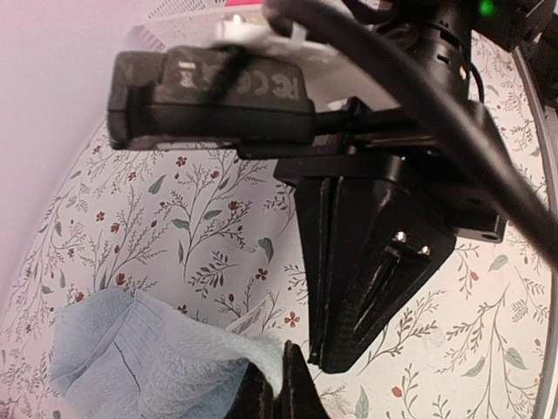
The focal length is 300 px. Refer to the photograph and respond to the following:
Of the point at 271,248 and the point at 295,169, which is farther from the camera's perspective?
the point at 271,248

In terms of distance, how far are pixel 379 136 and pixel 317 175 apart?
0.03 meters

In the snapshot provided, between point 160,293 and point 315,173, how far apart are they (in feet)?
0.84

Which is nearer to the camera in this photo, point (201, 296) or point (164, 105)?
point (164, 105)

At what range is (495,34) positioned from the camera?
0.393 feet

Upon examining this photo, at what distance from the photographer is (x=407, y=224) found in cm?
9.4

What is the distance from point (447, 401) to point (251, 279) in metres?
0.23

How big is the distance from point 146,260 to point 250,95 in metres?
0.31

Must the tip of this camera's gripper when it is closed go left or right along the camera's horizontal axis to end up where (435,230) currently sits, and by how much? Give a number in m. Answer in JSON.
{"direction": "right", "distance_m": 0.061}

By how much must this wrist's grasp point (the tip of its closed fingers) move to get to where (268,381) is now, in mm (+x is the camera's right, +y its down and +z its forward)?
(-2, -5, -23)

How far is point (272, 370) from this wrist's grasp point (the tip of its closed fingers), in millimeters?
21

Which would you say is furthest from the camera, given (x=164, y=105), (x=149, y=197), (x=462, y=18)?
(x=149, y=197)

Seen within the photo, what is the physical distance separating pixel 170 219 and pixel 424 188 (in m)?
0.31

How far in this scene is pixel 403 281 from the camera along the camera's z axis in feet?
0.38

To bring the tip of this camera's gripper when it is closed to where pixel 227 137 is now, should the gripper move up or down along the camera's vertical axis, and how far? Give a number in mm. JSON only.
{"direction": "up", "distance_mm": 67}

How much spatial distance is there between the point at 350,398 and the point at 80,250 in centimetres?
37.7

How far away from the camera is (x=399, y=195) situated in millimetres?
87

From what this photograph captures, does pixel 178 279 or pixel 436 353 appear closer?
pixel 436 353

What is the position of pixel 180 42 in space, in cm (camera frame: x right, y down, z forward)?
(-18.6, -31.7, 50.0)

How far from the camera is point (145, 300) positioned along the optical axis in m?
0.28

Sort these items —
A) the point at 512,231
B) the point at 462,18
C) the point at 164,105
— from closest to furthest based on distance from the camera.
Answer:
the point at 164,105
the point at 462,18
the point at 512,231

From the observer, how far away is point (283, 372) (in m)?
0.07

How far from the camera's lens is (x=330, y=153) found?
0.365 feet

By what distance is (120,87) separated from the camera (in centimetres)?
5.4

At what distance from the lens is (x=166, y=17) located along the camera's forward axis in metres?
0.41

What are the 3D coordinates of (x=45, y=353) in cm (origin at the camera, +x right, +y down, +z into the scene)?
(-31.3, 20.0, 28.5)

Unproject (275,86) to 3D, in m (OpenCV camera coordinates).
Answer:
(0.000, -0.028, 0.067)
